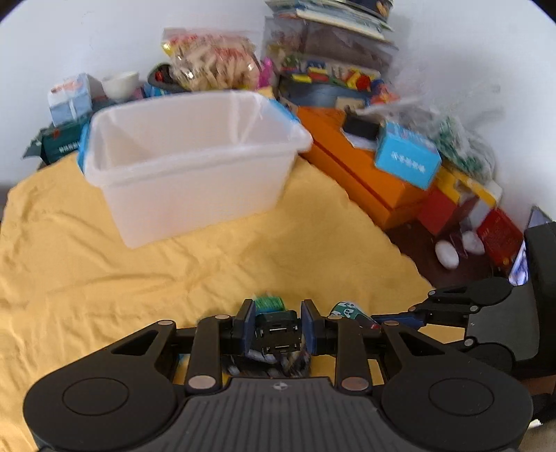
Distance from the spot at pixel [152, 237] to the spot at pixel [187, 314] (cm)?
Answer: 12.2
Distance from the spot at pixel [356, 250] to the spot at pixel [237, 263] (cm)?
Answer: 17.6
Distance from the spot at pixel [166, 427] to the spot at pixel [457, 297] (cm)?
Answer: 23.8
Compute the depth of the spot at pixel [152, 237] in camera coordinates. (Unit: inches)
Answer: 12.7
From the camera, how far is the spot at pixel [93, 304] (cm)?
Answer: 24.5
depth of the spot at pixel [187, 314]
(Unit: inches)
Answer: 10.6
